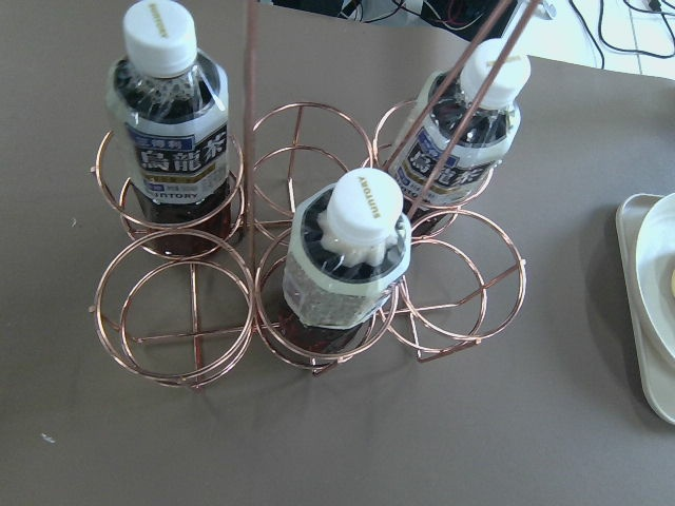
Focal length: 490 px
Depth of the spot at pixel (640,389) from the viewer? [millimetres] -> 433 mm
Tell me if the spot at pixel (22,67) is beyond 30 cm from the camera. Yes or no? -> Yes
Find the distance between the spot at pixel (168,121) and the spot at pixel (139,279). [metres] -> 0.189 m
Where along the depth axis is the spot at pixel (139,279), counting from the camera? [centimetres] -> 38.8 cm
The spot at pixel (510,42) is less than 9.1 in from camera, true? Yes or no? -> Yes
